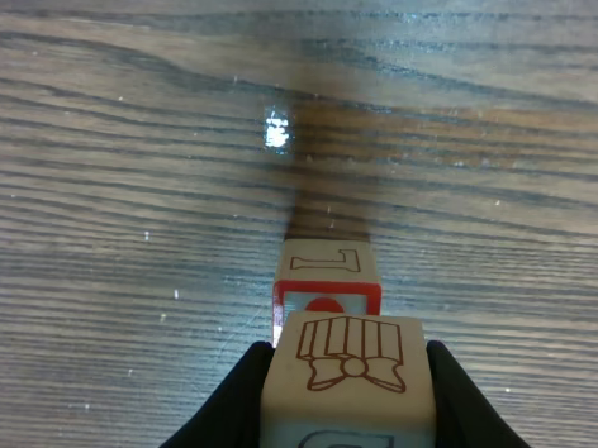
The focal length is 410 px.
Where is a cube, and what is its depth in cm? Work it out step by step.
Pixel: (349, 395)
Edges: (265, 379), (431, 379)
Size in the image = 431 - 265 = 166 px
Real size ≈ 3.1 cm
Distance = focal length * real size / size in the image = 410 * 3.1 / 166 = 7.7 cm
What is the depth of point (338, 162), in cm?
13.0
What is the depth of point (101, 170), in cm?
12.8
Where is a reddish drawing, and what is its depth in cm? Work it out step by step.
Pixel: (351, 347)
Edges: (298, 352), (402, 355)
Size in the image = sqrt((402 - 298)^2 + (355 - 352)^2) = 104 px
Real size ≈ 2.1 cm
Distance = focal length * real size / size in the image = 410 * 2.1 / 104 = 8.3 cm
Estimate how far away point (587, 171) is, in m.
0.132
